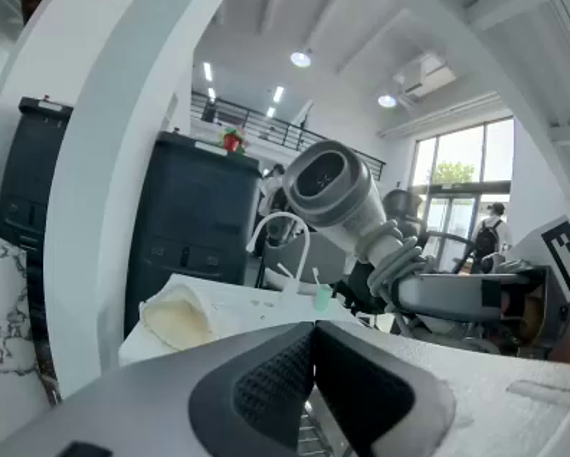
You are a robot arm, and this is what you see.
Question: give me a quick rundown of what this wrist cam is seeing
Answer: Dark gripper fingers are in the foreground, with a white table and a grey robot arm just beyond them. Behind that are large dark cases, a white pillar and a railed upper level in a high-ceilinged room. Someone wearing a backpack is over by the big windows on the right.

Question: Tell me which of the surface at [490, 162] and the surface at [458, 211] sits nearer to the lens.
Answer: In this photo, of the surface at [490, 162] and the surface at [458, 211], the one closer to the camera is the surface at [490, 162].

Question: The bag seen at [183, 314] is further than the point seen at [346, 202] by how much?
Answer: Compared with the point seen at [346, 202], the bag seen at [183, 314] is farther from the lens by 0.35 meters.

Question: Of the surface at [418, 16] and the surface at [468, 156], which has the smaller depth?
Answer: Of the surface at [418, 16] and the surface at [468, 156], the shallower in depth is the surface at [418, 16].

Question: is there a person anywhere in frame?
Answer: Yes, someone is standing on the right near the windows.

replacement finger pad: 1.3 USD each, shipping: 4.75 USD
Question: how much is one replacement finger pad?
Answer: 1.3 USD each

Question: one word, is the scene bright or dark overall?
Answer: Bright

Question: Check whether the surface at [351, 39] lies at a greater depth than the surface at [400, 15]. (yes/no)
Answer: Yes

